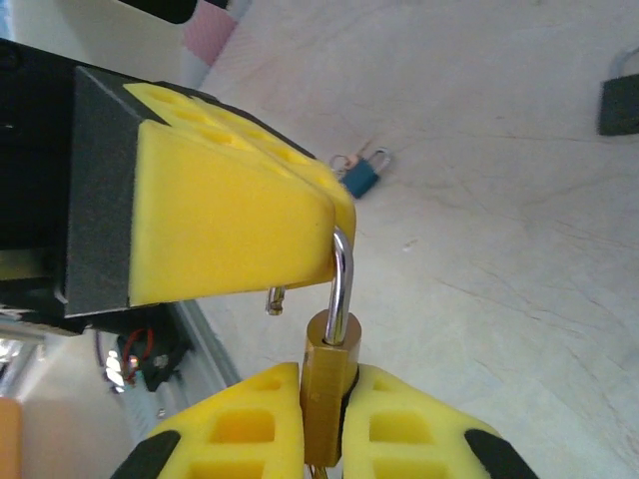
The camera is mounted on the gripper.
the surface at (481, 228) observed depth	231 mm
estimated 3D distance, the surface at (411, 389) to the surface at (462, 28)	308 mm
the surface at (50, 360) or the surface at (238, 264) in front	the surface at (238, 264)
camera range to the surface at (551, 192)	212 mm
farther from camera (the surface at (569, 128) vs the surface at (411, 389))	the surface at (569, 128)
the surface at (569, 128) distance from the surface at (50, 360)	749 mm
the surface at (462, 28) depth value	299 mm
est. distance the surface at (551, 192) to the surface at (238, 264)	203 mm
